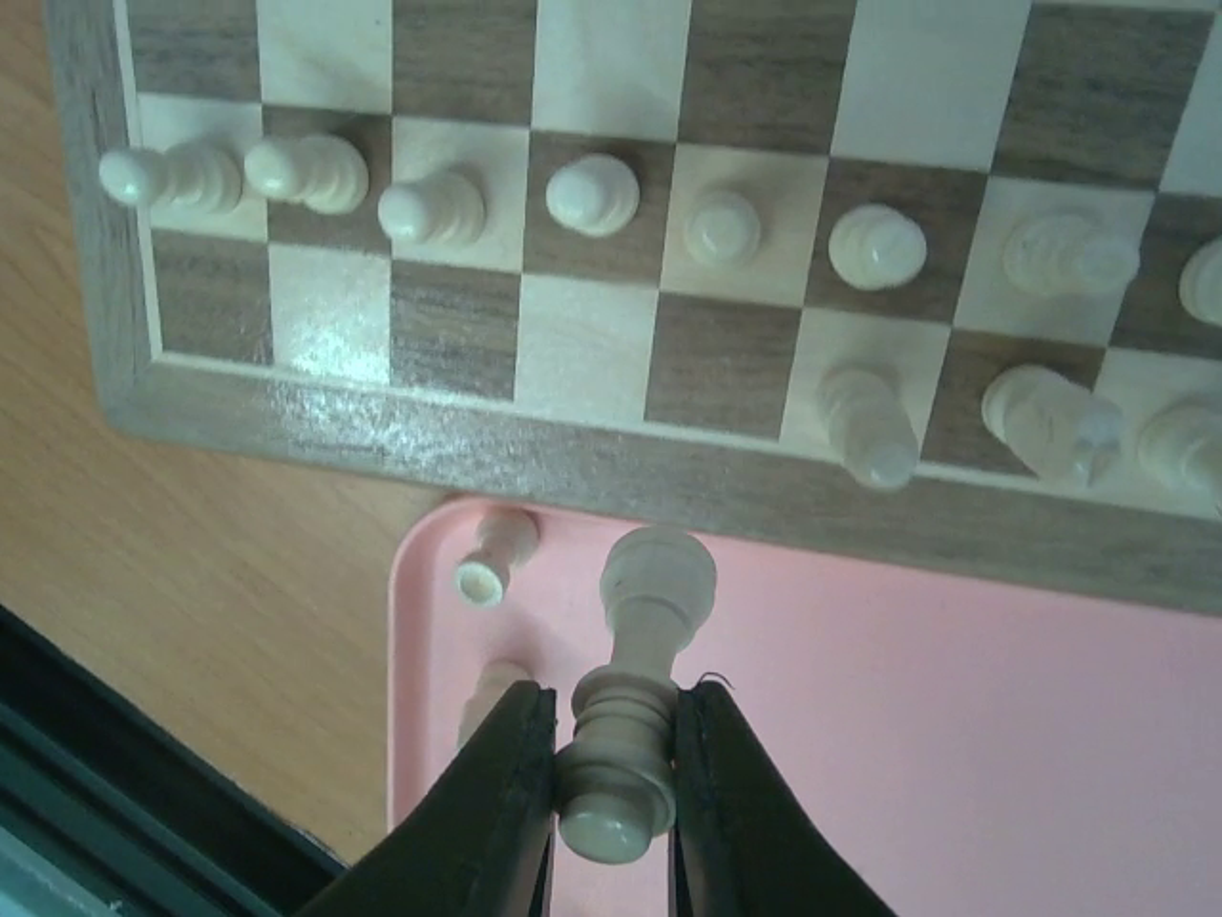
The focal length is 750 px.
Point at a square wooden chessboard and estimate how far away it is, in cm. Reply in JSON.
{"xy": [548, 363], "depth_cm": 17.1}
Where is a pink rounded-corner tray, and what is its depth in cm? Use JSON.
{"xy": [1003, 749], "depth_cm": 20.6}
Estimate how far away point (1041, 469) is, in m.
0.13
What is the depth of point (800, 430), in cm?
16.6
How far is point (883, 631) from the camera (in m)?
0.20
